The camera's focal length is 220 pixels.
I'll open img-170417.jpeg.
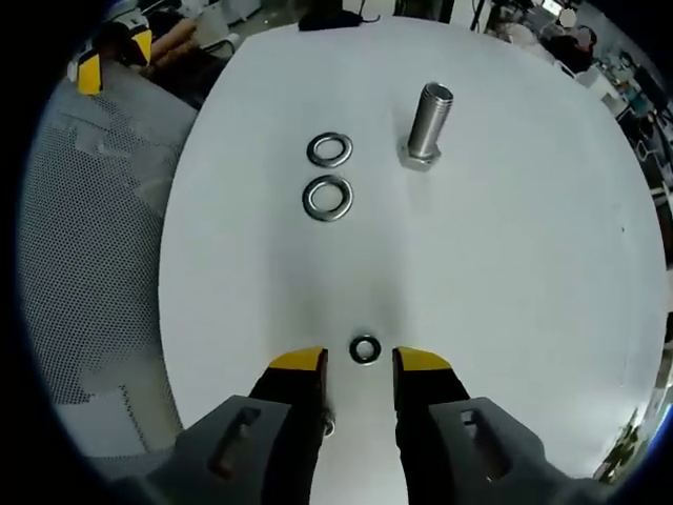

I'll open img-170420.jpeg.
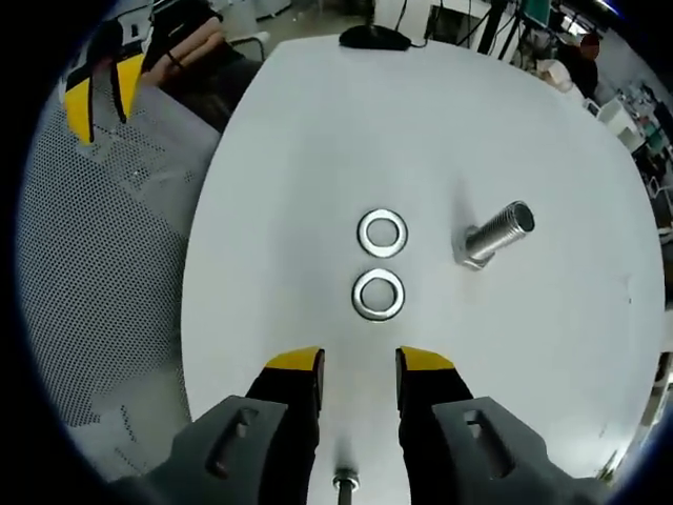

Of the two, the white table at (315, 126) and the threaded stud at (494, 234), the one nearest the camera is the threaded stud.
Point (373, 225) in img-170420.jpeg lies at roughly 6.4 in from the camera.
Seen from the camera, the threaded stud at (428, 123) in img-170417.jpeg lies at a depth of 4.6 in.
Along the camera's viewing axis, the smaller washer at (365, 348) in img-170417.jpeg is 5.2 in out.
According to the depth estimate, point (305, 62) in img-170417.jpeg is 8.1 in from the camera.
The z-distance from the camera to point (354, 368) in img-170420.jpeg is 5.4 in.
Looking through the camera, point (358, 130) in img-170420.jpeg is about 7.4 in away.
